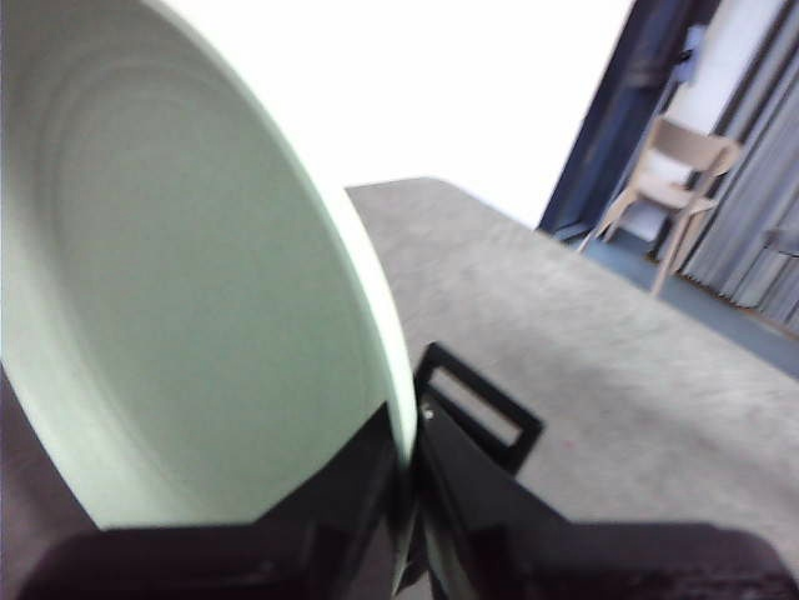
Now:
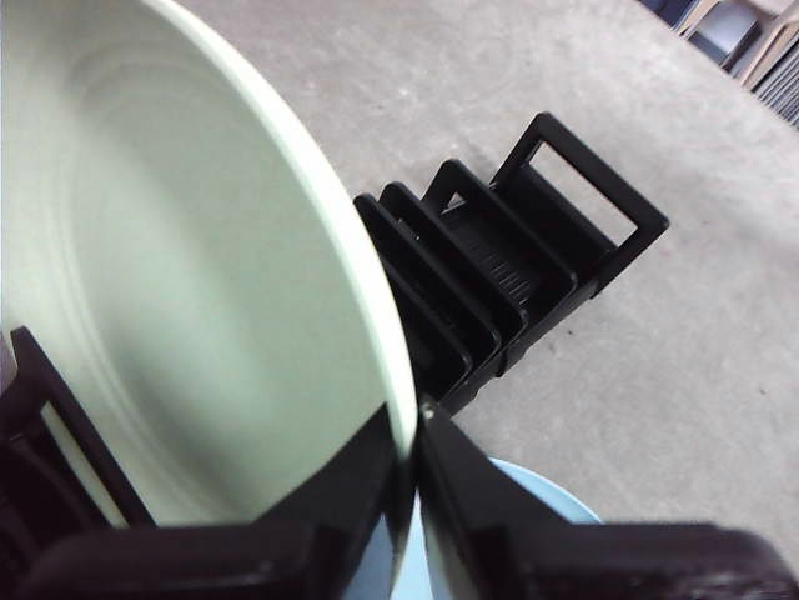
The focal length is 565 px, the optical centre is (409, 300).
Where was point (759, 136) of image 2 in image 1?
[651, 326]
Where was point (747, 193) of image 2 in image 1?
[643, 379]
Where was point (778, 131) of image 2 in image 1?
[669, 319]
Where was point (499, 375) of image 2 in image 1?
[411, 587]
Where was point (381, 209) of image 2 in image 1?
hidden
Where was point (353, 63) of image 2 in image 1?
hidden
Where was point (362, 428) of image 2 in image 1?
on the gripper
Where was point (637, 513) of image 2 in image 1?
out of view
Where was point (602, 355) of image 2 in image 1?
hidden
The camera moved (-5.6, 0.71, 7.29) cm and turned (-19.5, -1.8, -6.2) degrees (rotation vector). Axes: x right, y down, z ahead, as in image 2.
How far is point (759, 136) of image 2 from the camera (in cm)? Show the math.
Match in image 1: (651, 326)
Lens distortion: small
Corrected for the turn = (651, 326) rotated by (19.5, 1.8, 6.2) degrees = (688, 157)
Disparity in x = 688 - 759 = -71 px
Pixels from centre = 688 - 409 = 279 px
Depth = (focal length * move right - pixels from centre * move ahead) / disparity = (565 * (-5.6) - 279 * 7.29) / (-71) = (-3164 - 2033.91) / (-71) = -5197.91 / (-71) = 73.2 cm
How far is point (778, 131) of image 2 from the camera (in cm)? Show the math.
Match in image 1: (669, 319)
Lens distortion: small
Corrected for the turn = (669, 319) rotated by (19.5, 1.8, 6.2) degrees = (709, 152)
Disparity in x = 709 - 778 = -69 px
Pixels from centre = 709 - 409 = 300 px
Depth = (focal length * move right - pixels from centre * move ahead) / disparity = (565 * (-5.6) - 300 * 7.29) / (-69) = (-3164 - 2187) / (-69) = -5351 / (-69) = 77.6 cm
